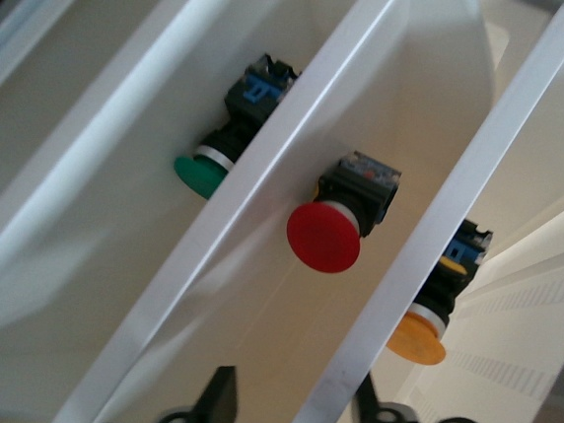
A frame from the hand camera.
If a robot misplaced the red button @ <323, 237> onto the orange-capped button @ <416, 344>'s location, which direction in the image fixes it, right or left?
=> left
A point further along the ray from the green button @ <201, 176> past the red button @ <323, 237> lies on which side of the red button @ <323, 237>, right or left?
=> right
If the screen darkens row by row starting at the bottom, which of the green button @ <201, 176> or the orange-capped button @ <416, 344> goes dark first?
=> the orange-capped button
